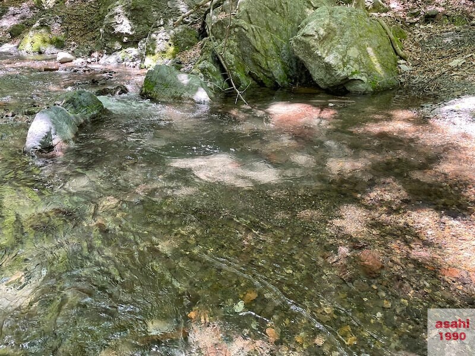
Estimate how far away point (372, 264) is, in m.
2.422
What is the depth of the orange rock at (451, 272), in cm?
229.7
